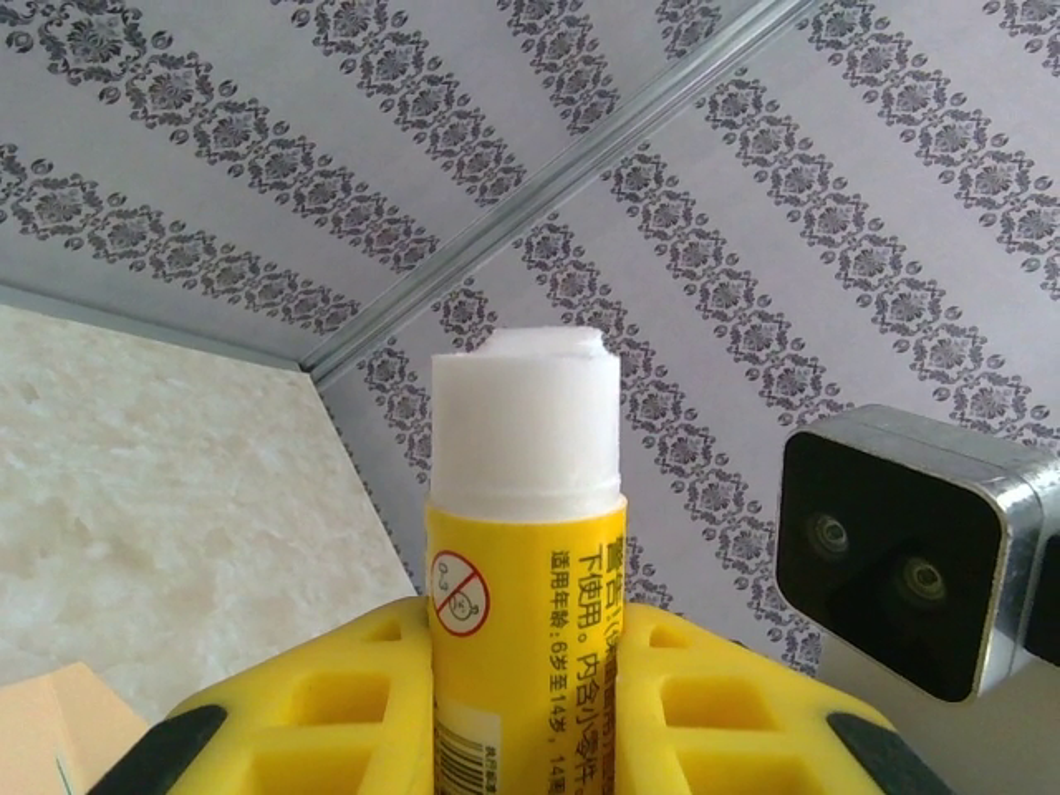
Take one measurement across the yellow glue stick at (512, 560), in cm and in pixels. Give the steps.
True span ≈ 2.4 cm
Endpoints: (428, 560), (623, 560)
Span in pixels = 623 - 428 = 195 px
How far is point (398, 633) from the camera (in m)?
0.083
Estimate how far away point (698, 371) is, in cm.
72.9
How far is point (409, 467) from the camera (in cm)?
84.2
